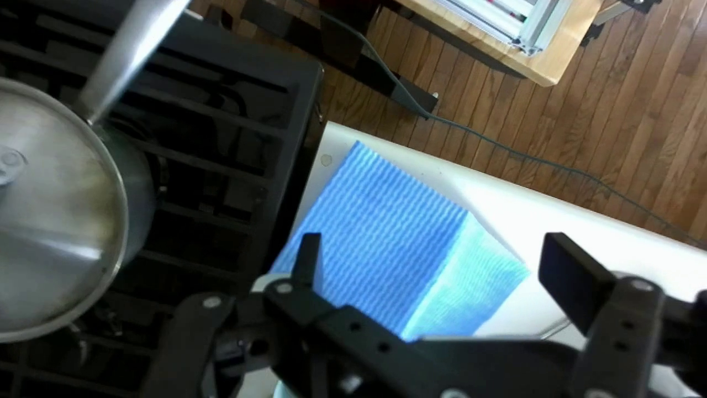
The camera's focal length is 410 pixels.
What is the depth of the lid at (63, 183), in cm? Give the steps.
Real size ≈ 15.7 cm
Edge pixels: (63, 105), (63, 325)
Size in the image = 325 - 105 = 220 px
Distance from the camera = focal length * real size / size in the image = 410 * 15.7 / 220 = 29.3 cm
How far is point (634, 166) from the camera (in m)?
1.395
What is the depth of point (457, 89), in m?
1.334
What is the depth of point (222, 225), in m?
0.399
